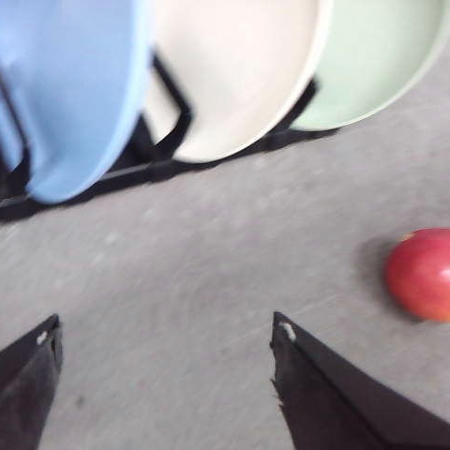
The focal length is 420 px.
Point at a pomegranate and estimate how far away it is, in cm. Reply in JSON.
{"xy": [421, 264], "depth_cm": 36.1}
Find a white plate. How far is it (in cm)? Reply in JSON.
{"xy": [242, 58], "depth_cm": 37.2}
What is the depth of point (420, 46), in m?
0.39
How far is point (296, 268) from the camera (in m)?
0.38
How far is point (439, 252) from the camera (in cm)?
35.6
